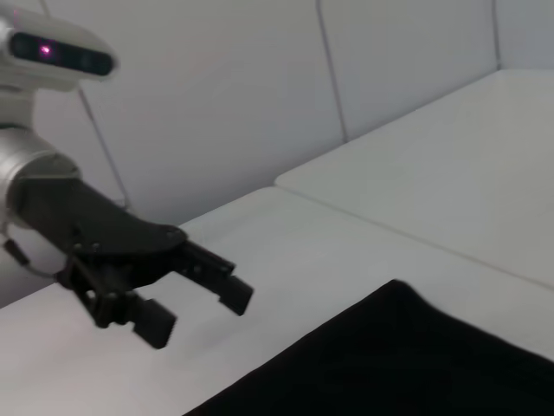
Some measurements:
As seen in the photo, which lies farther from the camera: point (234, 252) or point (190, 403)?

point (234, 252)

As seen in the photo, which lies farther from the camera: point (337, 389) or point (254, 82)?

point (254, 82)

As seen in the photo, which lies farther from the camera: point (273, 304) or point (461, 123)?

point (461, 123)

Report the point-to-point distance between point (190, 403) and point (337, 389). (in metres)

0.121

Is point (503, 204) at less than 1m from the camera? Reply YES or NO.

YES

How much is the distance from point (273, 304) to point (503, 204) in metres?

0.284

